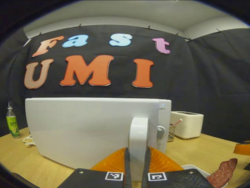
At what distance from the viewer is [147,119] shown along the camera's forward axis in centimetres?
13.9

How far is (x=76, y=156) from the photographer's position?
0.165 metres

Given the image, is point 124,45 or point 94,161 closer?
point 94,161

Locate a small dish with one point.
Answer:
[28, 140]

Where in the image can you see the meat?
(222, 173)

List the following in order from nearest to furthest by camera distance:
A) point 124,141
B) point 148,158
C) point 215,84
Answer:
point 148,158 → point 124,141 → point 215,84

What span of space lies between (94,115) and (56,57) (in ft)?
2.892

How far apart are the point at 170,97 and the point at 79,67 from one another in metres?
0.711

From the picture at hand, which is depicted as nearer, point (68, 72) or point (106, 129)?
point (106, 129)

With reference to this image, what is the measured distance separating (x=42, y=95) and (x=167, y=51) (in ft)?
3.580

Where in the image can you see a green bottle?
(12, 124)

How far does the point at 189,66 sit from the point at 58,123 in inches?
36.07

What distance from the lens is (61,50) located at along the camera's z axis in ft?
2.458

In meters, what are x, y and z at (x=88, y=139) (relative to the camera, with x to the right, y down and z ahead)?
(-0.061, 0.082, 0.158)

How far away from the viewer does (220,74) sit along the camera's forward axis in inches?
27.71

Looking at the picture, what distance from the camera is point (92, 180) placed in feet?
0.175

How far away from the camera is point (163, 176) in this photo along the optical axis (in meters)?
0.055

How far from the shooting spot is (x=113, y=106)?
149 mm

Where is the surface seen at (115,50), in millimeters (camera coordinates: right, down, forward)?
(-80, -398, 809)

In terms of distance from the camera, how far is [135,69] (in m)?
0.760
